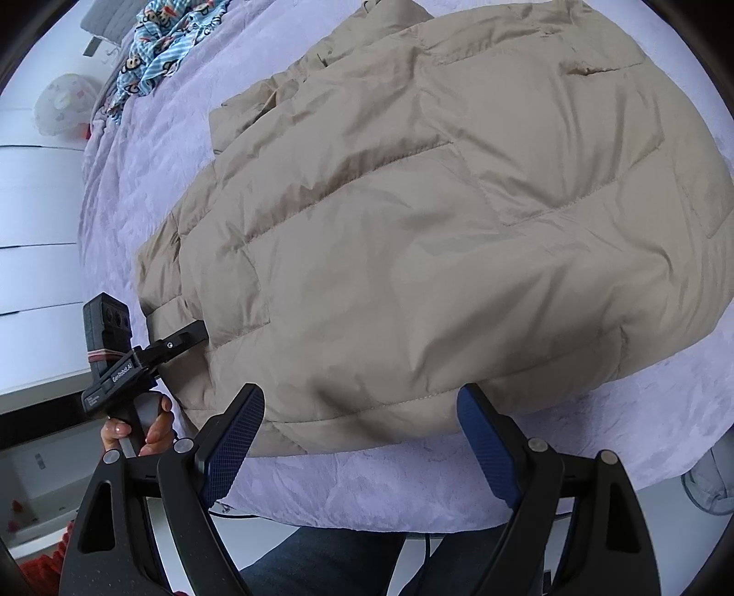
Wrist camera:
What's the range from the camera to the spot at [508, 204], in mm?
112 millimetres
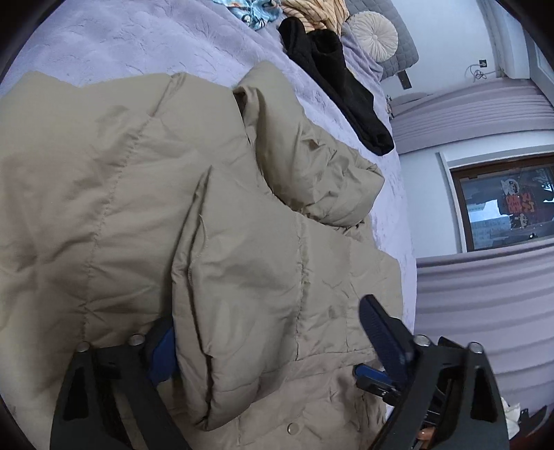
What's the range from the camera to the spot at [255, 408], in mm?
132 millimetres
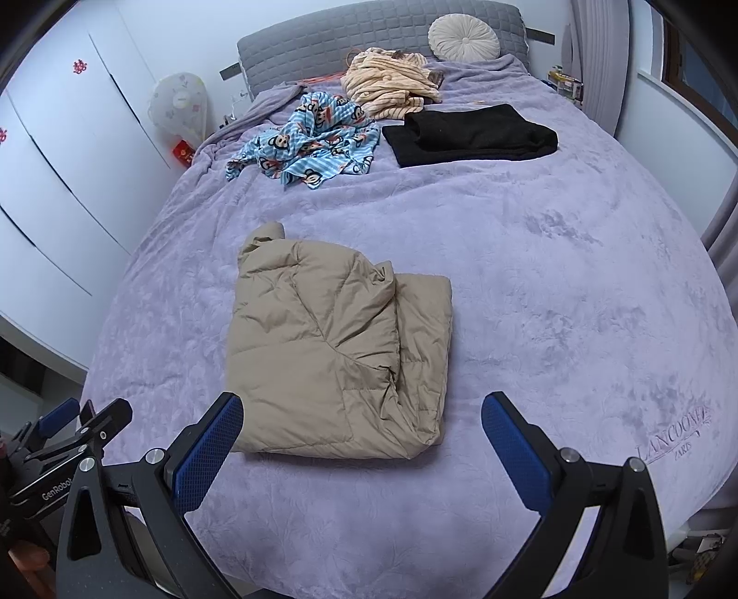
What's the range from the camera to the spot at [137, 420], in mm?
428 millimetres
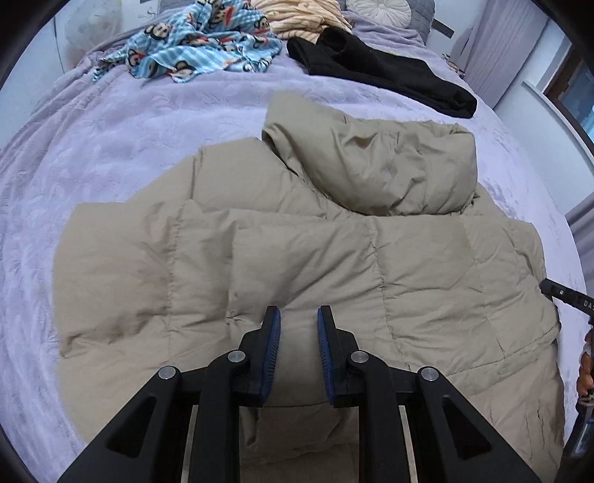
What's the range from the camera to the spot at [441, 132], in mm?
207 millimetres
